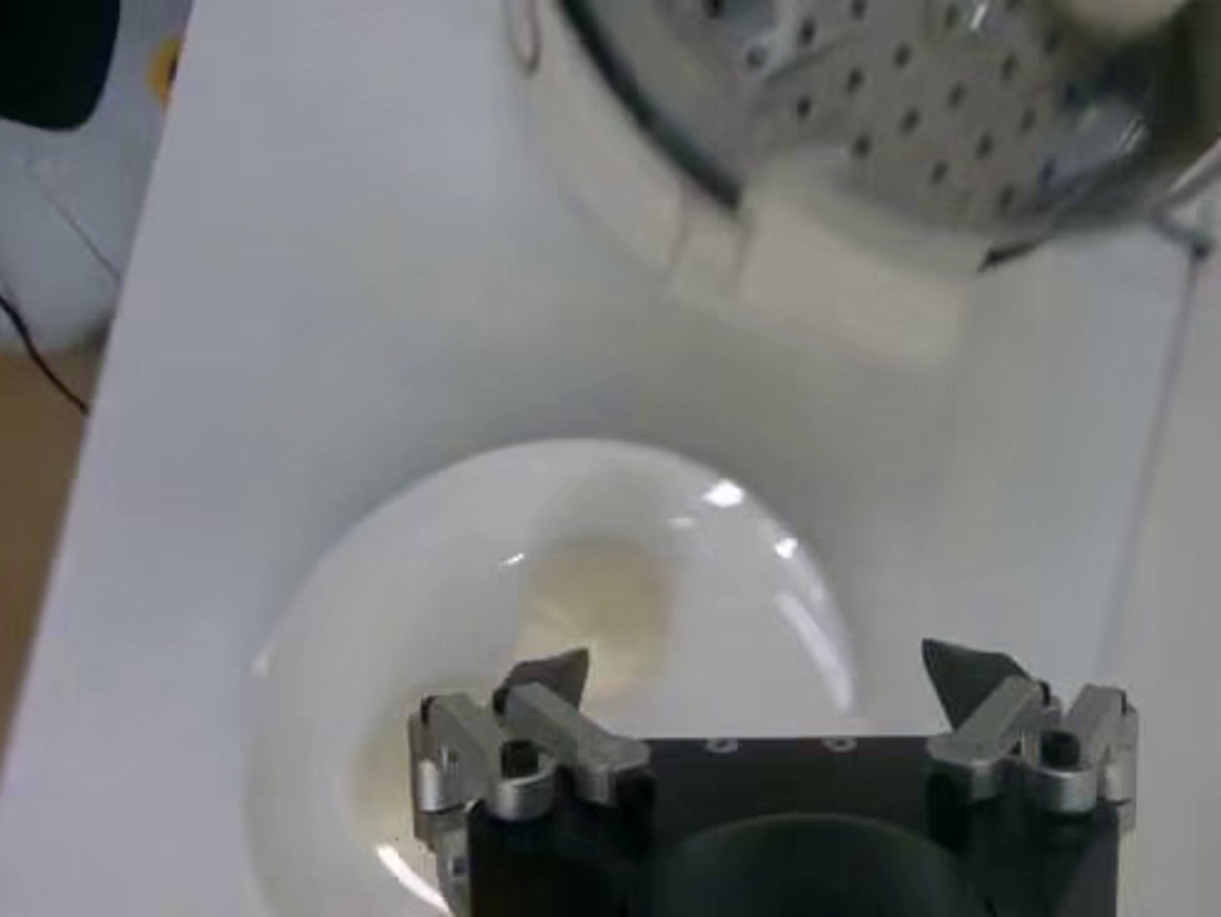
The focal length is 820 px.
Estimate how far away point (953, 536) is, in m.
0.514
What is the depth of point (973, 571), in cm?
52.1
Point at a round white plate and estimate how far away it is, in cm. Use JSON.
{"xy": [394, 624], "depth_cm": 40.2}
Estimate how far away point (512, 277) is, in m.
0.418
